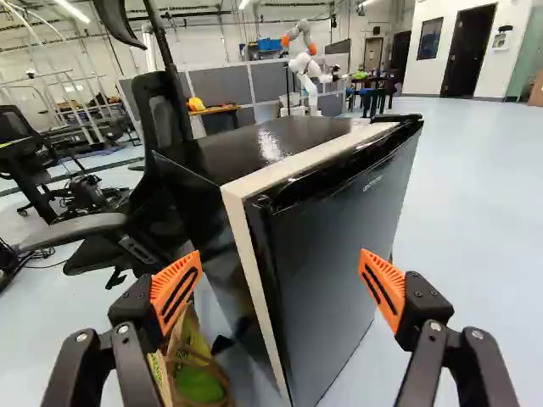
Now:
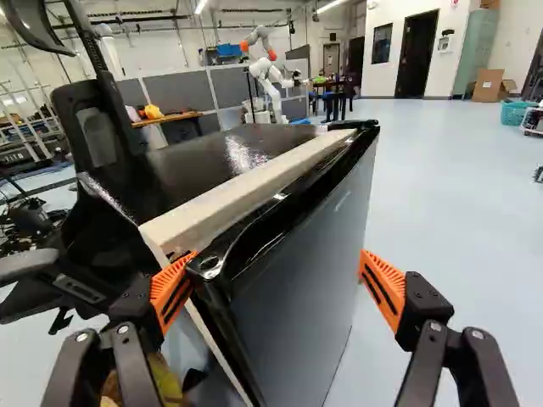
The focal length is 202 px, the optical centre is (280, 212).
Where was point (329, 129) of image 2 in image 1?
[372, 121]
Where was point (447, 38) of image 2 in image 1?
[504, 35]
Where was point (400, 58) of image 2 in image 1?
[448, 55]
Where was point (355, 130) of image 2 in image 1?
[396, 123]
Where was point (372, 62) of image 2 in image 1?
[418, 58]
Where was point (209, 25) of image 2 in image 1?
[251, 20]
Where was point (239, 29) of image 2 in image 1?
[280, 23]
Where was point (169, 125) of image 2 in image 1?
[208, 117]
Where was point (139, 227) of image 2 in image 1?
[220, 187]
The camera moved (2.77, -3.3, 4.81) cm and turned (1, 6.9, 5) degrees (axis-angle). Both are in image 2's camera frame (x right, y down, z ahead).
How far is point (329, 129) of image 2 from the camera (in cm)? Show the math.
In image 1: (372, 121)
Lens distortion: small
Without the rotation = (372, 121) rotated by (-1, -6.9, -5) degrees = (336, 123)
Disparity in x = 336 - 329 = 7 px, too small to triangulate
Estimated depth ~ 44.9 cm
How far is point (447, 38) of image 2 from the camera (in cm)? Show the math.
In image 1: (504, 35)
Lens distortion: too large to triangulate
Estimated depth ~ 481.1 cm
